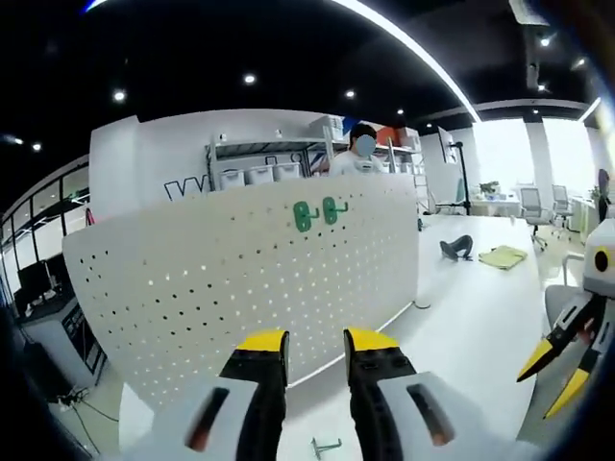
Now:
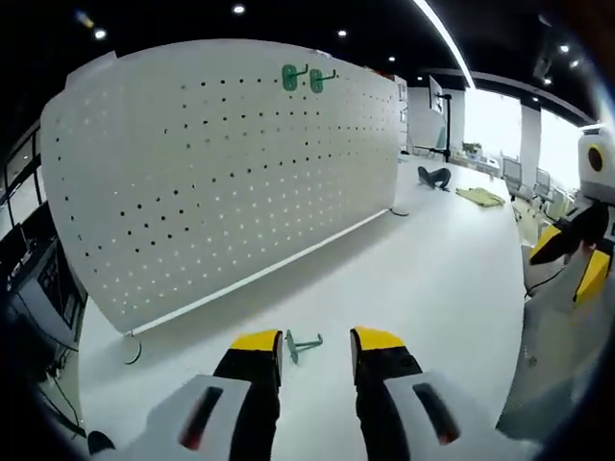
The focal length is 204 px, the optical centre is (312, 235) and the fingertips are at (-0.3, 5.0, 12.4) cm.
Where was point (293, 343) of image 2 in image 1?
[317, 446]
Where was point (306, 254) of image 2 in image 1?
[329, 365]
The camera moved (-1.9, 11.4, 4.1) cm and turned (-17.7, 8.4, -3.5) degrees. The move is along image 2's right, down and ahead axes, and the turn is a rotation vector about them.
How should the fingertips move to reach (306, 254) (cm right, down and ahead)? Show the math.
In image 1: (329, 365)
Lens distortion: too large to triangulate
Estimated depth ~ 39.3 cm
Right of the camera = (x - centre x) * depth / focal length = (306 - 312) * 39.3 / 204 = -1.2 cm
Down from the camera = (y - centre y) * depth / focal length = (254 - 235) * 39.3 / 204 = 3.7 cm
From the fingertips = (right, down, depth) - fingertips = (-1.2, 3.7, 39.3) - (-0.3, 5.0, 12.4) = (-0.9, -1.3, 26.9) cm
Would the fingertips close on that exact spot? no
